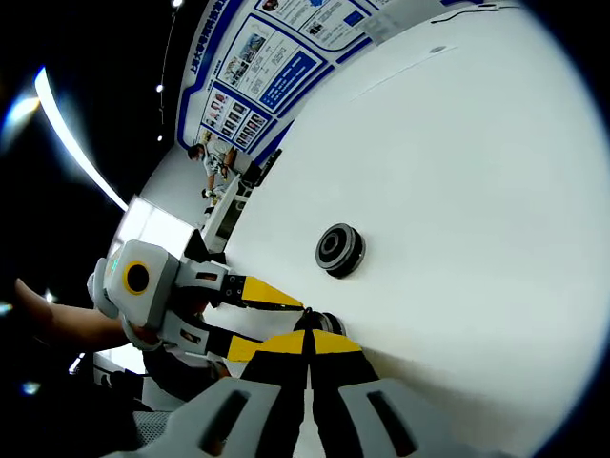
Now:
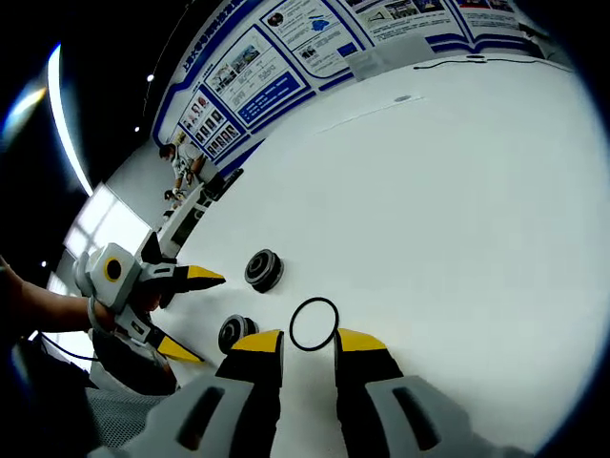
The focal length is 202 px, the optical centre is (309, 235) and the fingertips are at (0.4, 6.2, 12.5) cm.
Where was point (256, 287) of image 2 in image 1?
[334, 272]
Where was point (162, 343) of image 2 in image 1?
[232, 348]
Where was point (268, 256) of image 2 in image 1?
[345, 231]
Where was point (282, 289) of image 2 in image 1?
[366, 270]
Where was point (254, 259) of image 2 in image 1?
[325, 237]
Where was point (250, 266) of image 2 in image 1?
[322, 247]
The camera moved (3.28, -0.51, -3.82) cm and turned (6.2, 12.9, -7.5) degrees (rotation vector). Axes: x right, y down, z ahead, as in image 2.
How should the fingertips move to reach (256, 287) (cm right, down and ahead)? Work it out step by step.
Same point in image 1: (334, 272)
Lens distortion: too large to triangulate
Depth by eye ≈ 19.8 cm
Right of the camera ≈ -5.4 cm
Down from the camera ≈ 5.4 cm
From the fingertips = (right, down, depth) − fingertips = (-5.4, 5.4, 19.8) − (0.4, 6.2, 12.5) = (-5.8, -0.8, 7.3) cm
Between the fingers? no
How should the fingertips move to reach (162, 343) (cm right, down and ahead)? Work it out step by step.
Same point in image 1: (232, 348)
Lens distortion: too large to triangulate
Depth by eye ≈ 14.5 cm
Right of the camera ≈ -15.2 cm
Down from the camera ≈ 11.3 cm
From the fingertips = (right, down, depth) − fingertips = (-15.2, 11.3, 14.5) − (0.4, 6.2, 12.5) = (-15.6, 5.1, 2.0) cm
Between the fingers? no
